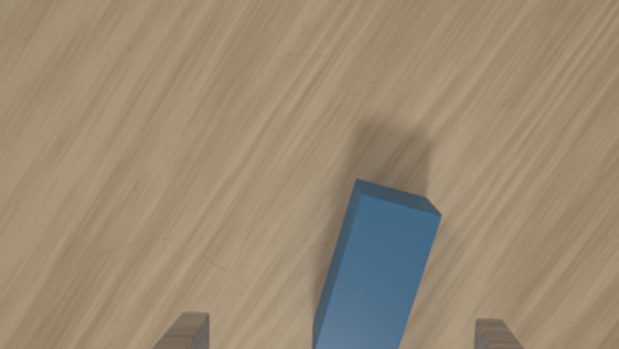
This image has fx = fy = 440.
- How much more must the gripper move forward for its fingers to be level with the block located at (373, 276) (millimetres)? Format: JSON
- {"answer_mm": 72}
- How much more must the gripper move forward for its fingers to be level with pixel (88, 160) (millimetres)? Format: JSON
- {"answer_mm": 90}
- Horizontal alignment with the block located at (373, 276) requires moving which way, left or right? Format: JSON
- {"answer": "right"}
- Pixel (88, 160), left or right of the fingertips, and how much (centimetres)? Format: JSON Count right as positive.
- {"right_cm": -11.2}
